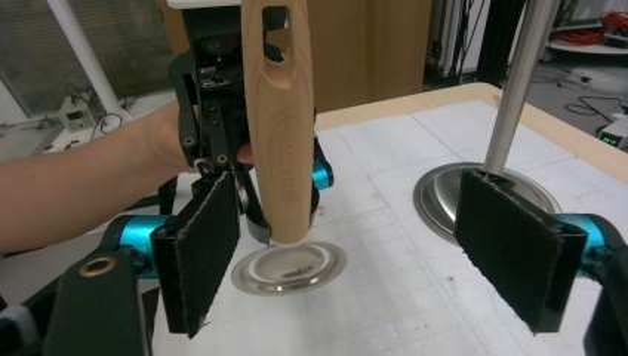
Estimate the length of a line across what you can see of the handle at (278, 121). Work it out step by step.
Real span ~ 2.2 cm
Edges: (249, 123), (313, 119)
Span in the image = sqrt((313 - 249)**2 + (123 - 119)**2) = 64 px
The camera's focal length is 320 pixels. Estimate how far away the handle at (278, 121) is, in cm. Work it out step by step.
Depth = focal length * real span / span in the image = 320 * 2.2 / 64 = 11.0 cm
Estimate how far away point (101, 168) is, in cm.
29.5
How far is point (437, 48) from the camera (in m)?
2.012
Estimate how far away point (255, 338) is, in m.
0.258
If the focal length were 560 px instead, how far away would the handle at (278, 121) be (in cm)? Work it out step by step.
Depth = focal length * real span / span in the image = 560 * 2.2 / 64 = 19.2 cm
